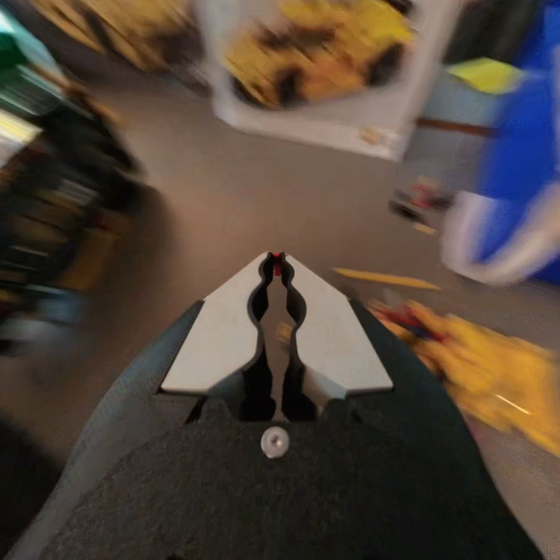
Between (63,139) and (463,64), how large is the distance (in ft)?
1.892

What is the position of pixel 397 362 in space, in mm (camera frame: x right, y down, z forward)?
(35, 25, 71)

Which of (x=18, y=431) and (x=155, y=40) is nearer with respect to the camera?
(x=18, y=431)

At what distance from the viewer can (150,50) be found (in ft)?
1.317

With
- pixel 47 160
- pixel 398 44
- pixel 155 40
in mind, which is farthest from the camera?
pixel 155 40

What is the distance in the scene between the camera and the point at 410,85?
251mm

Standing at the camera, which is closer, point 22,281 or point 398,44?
point 22,281

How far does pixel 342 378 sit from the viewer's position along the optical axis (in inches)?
2.61

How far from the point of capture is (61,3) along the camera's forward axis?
37.8 cm

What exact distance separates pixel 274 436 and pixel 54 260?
29.0cm

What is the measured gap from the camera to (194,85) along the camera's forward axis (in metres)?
0.431

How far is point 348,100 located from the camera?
283 millimetres

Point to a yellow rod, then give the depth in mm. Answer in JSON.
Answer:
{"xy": [385, 277], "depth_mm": 224}

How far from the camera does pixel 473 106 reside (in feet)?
1.095

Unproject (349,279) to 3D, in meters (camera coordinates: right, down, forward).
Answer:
(0.068, 0.000, 0.230)

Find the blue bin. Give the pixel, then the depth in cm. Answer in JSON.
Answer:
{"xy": [521, 151], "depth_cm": 19.8}

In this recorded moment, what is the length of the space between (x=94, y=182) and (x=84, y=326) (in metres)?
0.156

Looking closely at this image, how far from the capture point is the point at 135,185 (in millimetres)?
322

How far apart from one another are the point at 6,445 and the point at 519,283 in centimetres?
44.0
